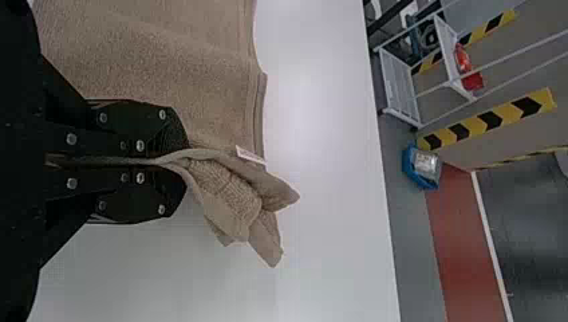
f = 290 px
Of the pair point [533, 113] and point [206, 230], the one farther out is point [533, 113].
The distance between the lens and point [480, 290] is 2.18 m.
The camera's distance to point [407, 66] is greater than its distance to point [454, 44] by 0.47 m.
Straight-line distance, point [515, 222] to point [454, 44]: 2.20 m.
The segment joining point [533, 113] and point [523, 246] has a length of 1.97 m.
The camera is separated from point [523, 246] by 2.92 m.
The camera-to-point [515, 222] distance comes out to 3.00 m.
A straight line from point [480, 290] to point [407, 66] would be 1.82 m long.
